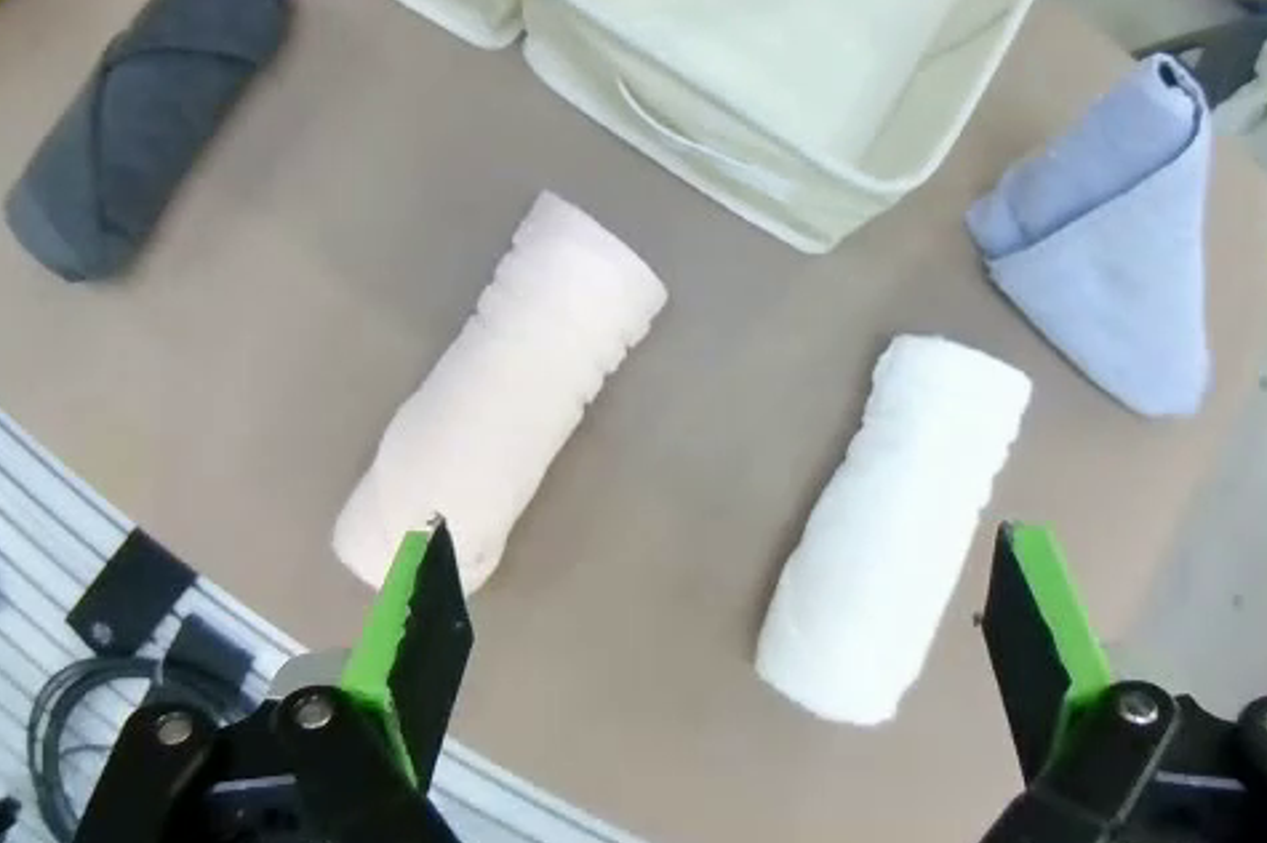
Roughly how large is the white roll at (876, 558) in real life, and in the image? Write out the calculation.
Actual size ≈ 20.7 cm
Endpoints: (813, 713), (963, 348)
Size in the image = √((963 − 813)² + (713 − 348)²) = 395 px
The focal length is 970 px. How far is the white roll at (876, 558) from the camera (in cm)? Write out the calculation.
Depth = focal length × actual size ÷ size in the image = 970 × 20.7 ÷ 395 = 50.8 cm
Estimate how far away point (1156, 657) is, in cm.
154.1
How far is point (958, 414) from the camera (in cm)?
49.1
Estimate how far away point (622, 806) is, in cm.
51.6
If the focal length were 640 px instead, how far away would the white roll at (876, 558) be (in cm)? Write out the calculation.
Depth = focal length × actual size ÷ size in the image = 640 × 20.7 ÷ 395 = 33.5 cm
